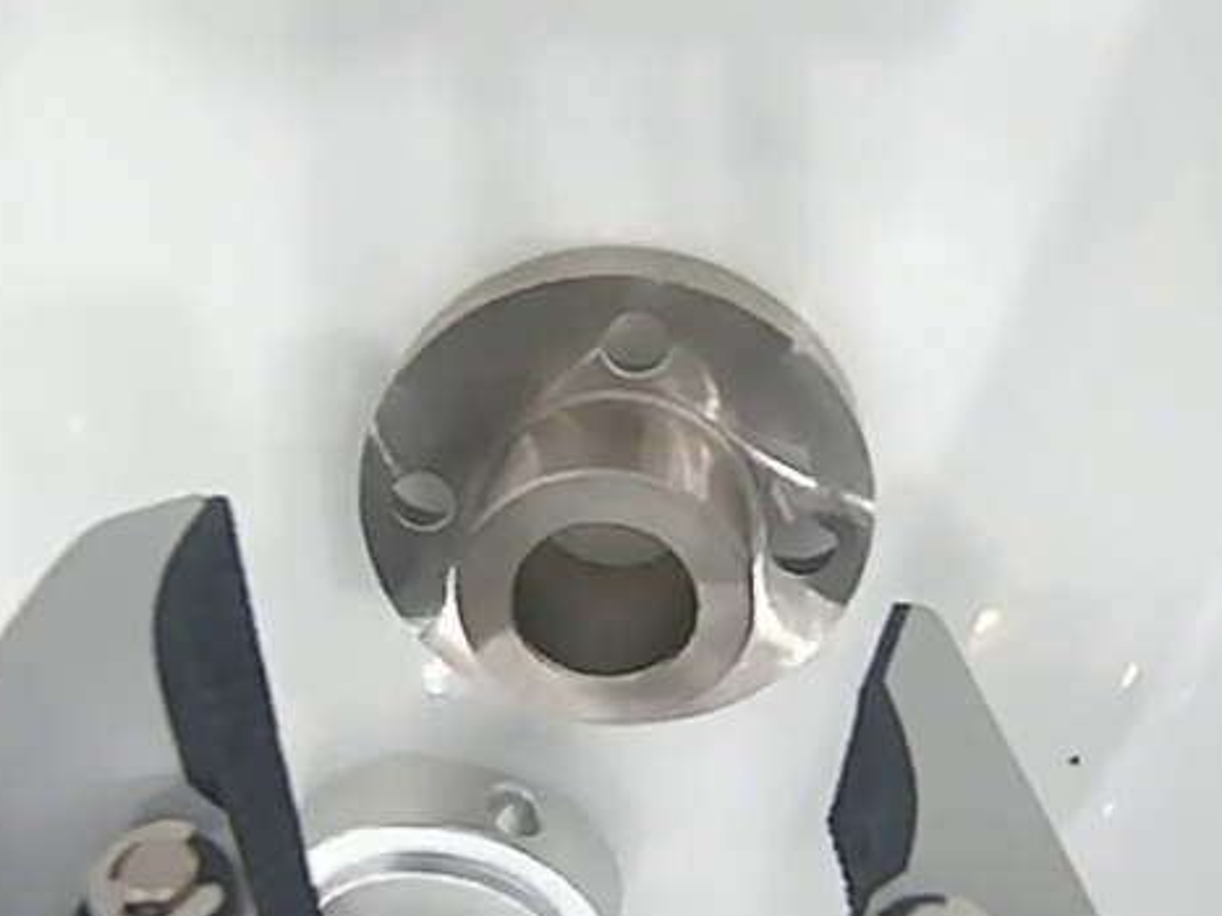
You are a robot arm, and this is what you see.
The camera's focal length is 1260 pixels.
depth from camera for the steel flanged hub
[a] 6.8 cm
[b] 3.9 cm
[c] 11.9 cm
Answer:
c
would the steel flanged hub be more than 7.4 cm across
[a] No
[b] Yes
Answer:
a
